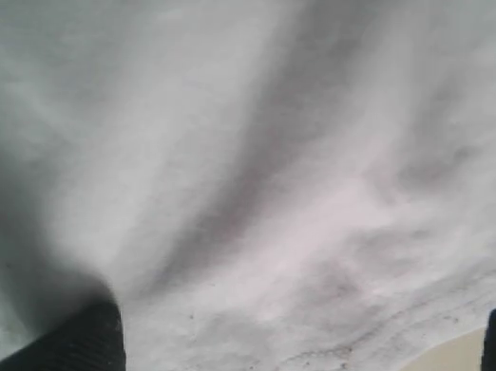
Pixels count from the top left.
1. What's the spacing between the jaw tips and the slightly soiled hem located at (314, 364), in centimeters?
Around 3.3 centimeters to the slightly soiled hem located at (314, 364).
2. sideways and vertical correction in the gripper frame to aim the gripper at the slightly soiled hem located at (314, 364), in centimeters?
Aligning the claw with the slightly soiled hem located at (314, 364) in the end effector's frame takes 0.3 centimeters right and 2.5 centimeters down.
